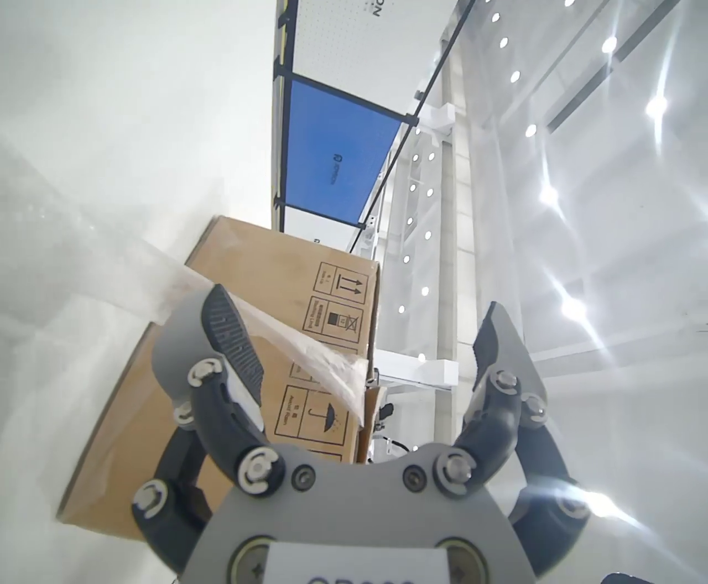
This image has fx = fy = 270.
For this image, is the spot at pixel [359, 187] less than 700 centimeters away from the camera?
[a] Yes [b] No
[a] Yes
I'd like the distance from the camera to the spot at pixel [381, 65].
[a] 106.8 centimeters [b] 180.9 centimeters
[b] 180.9 centimeters
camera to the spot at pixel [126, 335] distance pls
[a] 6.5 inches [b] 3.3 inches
[a] 6.5 inches
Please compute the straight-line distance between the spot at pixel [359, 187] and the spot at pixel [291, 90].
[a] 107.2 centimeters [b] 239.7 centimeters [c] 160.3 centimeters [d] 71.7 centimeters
[a] 107.2 centimeters
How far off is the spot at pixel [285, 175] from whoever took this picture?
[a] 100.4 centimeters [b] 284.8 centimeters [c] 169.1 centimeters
[b] 284.8 centimeters
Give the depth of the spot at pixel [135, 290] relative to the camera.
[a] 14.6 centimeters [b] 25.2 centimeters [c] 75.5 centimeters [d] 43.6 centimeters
[a] 14.6 centimeters
